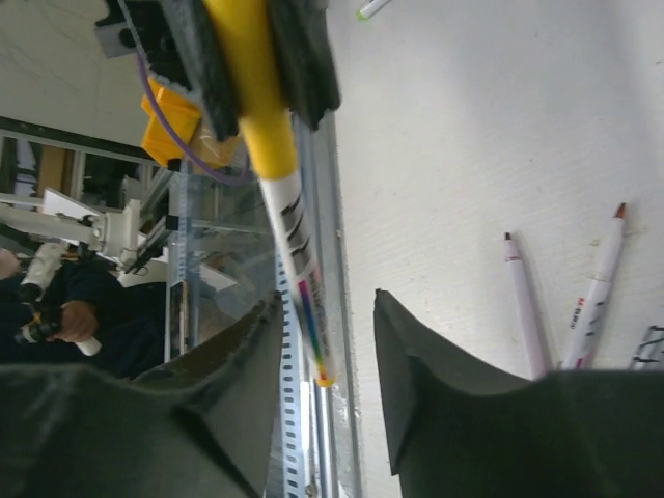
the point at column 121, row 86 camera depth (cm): 253
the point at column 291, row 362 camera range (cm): 40
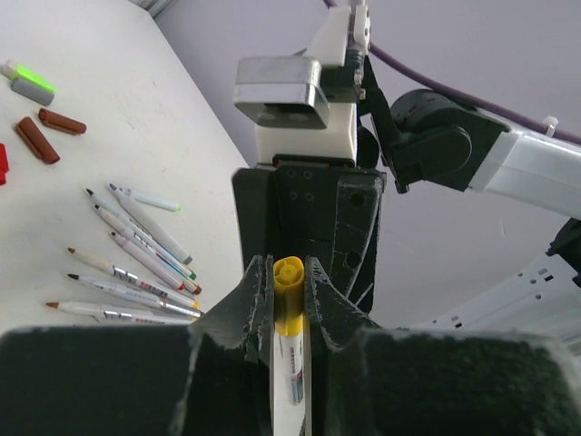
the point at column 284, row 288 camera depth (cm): 12
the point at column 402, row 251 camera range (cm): 72
